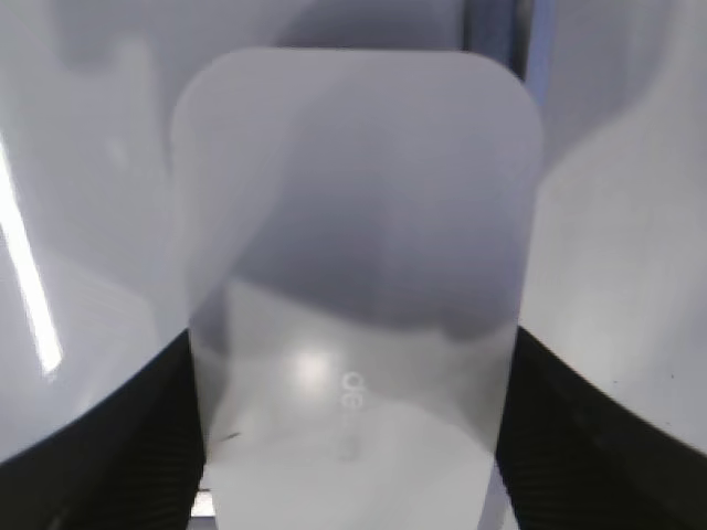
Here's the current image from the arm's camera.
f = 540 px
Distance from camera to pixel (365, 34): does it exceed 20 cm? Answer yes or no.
No

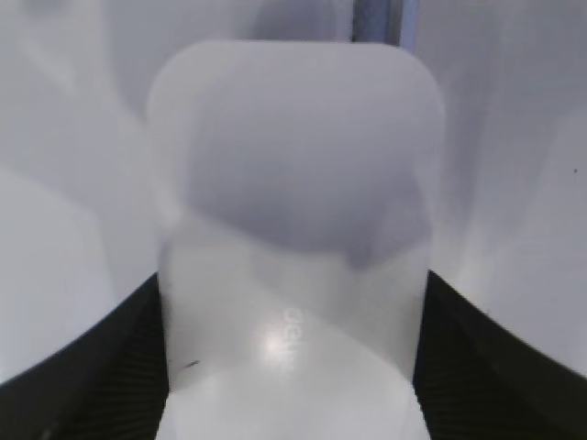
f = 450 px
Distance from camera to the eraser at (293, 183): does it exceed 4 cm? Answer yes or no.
Yes

